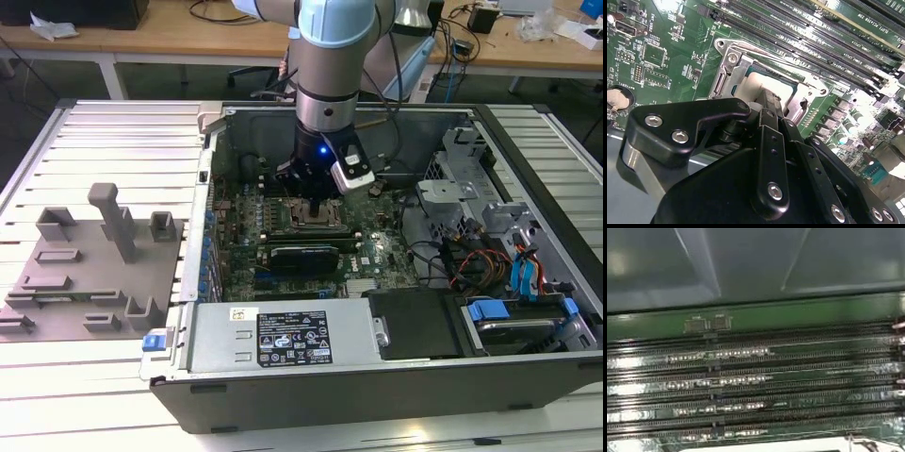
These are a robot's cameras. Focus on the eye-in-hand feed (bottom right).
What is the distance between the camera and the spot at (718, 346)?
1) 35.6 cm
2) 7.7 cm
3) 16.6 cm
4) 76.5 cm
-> 3
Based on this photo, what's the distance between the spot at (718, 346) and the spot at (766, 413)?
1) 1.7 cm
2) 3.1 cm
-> 2
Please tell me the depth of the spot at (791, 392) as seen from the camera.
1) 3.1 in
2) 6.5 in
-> 2
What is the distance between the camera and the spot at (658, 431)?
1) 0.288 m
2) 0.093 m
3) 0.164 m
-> 3
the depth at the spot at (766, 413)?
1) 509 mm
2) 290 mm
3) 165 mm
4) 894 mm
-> 3
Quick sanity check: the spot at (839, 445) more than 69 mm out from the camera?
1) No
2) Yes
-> 2
